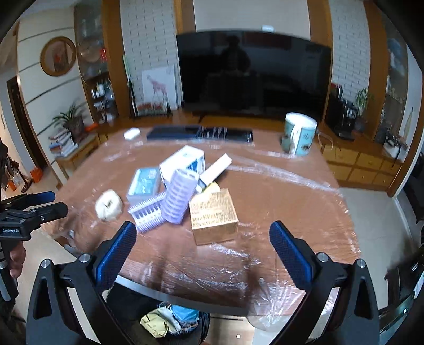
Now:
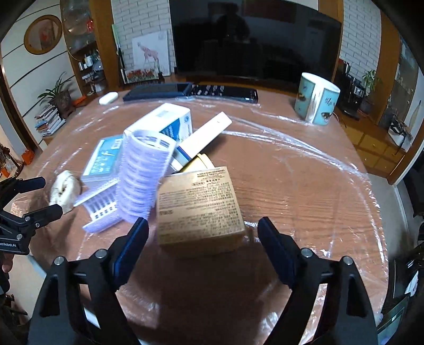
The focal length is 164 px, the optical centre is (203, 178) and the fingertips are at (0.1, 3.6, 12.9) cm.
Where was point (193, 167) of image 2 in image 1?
[208, 189]
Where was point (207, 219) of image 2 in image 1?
[218, 215]
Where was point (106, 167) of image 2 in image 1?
[147, 189]
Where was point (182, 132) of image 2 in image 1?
[199, 167]
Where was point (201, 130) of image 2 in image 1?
[212, 167]
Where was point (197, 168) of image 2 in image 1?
[211, 190]
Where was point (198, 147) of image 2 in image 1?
[211, 178]
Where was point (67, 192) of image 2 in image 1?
[114, 205]
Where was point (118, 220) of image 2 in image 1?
[158, 223]
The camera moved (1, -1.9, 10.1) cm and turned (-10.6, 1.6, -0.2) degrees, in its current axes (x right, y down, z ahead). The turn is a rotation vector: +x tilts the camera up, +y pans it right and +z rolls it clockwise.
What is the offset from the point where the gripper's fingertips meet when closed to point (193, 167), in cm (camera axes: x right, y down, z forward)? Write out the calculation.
Match in image 1: (208, 189)
Lens distortion: small
Without the rotation = (208, 189) rotated by (10.6, -1.6, 0.2) degrees = (203, 159)
Disparity in x = 203 - 193 = 10 px
Pixels from centre = 203 - 203 = 0 px
Depth = (focal length · move right - pixels from centre · move ahead) / disparity = (164 · 1 - 0 · 10.1) / 10 = (164 - 0) / 10 = 164 / 10 = 16.4 cm
Right of the camera = (x - centre x) · depth / focal length = (193 - 203) · 16.4 / 164 = -1.0 cm
Down from the camera = (y - centre y) · depth / focal length = (167 - 178) · 16.4 / 164 = -1.1 cm
Offset = (right, down, depth) - fingertips = (-1.0, -1.1, 16.4) - (0.1, 3.6, 12.9) = (-1.1, -4.7, 3.5) cm
Between the fingers? no
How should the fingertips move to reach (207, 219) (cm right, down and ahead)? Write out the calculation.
Match in image 1: (218, 215)
Lens distortion: small
Without the rotation = (218, 215) rotated by (10.6, -1.6, 0.2) degrees = (213, 184)
Disparity in y = 184 - 219 = -35 px
Pixels from centre = 184 - 178 = 6 px
Depth = (focal length · move down - pixels from centre · move ahead) / disparity = (164 · (-1.9) - 6 · 10.1) / (-35) = (-311.6 - 60.6) / (-35) = -372.2 / (-35) = 10.6 cm
Right of the camera = (x - centre x) · depth / focal length = (207 - 203) · 10.6 / 164 = 0.3 cm
Down from the camera = (y - centre y) · depth / focal length = (219 - 178) · 10.6 / 164 = 2.6 cm
Offset = (right, down, depth) - fingertips = (0.3, 2.6, 10.6) - (0.1, 3.6, 12.9) = (0.2, -1.0, -2.3) cm
Between the fingers? maybe
